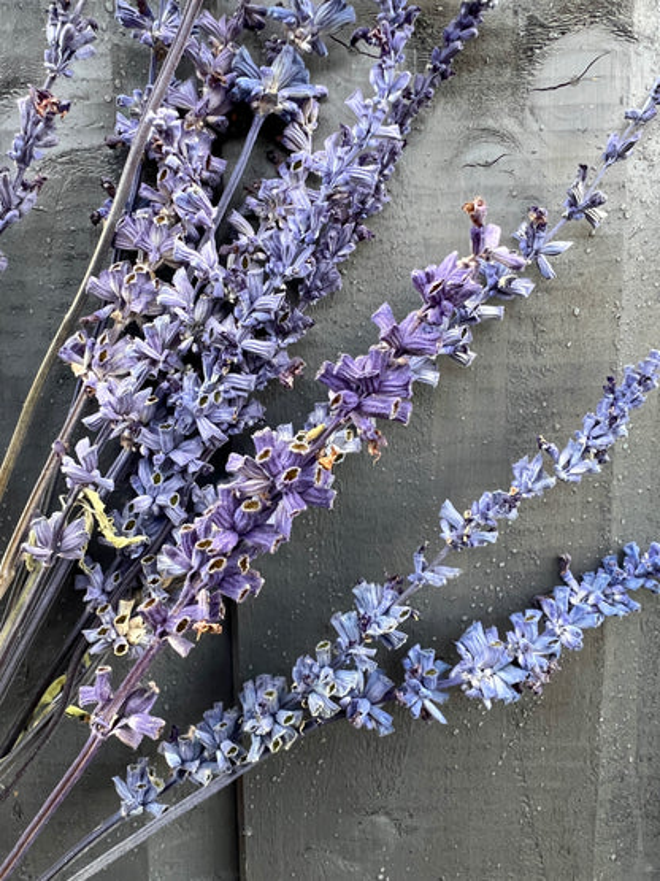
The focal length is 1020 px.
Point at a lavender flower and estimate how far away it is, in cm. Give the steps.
Position in the image: (273, 83)
Edges: (237, 76), (326, 92)
Apparent size = sqrt((326 - 237)**2 + (92 - 76)**2) = 90 px
True size ~ 2.0 cm
Distance = focal length * true size / apparent size = 1020 * 2.0 / 90 = 22.7 cm
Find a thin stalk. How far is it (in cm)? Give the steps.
Position in the image: (238, 170)
Edges: (213, 229), (260, 113)
Apparent size = sqrt((260 - 213)**2 + (229 - 113)**2) = 125 px
True size ~ 2.9 cm
Distance = focal length * true size / apparent size = 1020 * 2.9 / 125 = 23.7 cm
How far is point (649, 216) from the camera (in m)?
0.26
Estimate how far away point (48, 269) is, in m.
0.26
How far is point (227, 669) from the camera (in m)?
0.27
